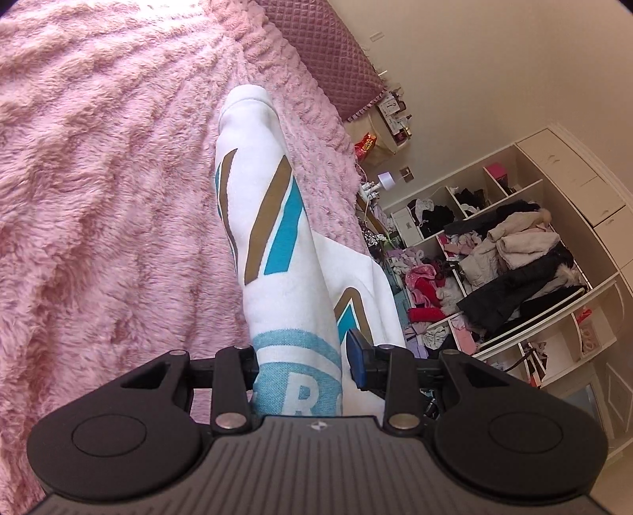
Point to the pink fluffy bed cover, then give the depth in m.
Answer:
(99,178), 0.206 m

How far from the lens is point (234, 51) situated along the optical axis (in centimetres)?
84.3

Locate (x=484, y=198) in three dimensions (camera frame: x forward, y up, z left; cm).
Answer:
(267.7, 68.5, -172.3)

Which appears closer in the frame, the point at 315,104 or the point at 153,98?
the point at 153,98

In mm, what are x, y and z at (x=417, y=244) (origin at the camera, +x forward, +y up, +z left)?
(2583, 182, -903)

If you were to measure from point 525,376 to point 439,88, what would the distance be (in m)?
2.309

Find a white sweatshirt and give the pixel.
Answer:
(273,222)

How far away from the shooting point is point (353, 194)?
4.474ft

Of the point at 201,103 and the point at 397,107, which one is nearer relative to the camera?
the point at 201,103

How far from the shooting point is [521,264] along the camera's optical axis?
1.861 meters

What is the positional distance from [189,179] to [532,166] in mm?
2978

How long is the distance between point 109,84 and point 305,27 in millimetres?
1546

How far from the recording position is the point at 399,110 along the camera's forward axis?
6.323 ft

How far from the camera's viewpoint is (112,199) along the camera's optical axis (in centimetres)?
21.6

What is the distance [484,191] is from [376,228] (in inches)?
72.72

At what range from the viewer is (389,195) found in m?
2.724

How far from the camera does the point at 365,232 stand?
1.482 meters

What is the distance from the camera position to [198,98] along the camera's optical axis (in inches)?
17.89

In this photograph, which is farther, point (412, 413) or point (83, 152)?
point (83, 152)
